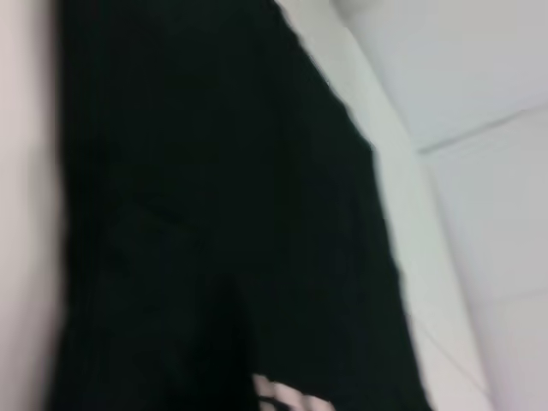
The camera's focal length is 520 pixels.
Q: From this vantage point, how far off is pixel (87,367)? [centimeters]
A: 20.0 cm
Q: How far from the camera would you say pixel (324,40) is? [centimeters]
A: 80.3 cm
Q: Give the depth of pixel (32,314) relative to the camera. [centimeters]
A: 19.0 cm
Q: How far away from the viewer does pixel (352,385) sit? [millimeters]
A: 418 mm
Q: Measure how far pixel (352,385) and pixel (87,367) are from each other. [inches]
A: 10.6 in
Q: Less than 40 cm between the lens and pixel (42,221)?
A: Yep
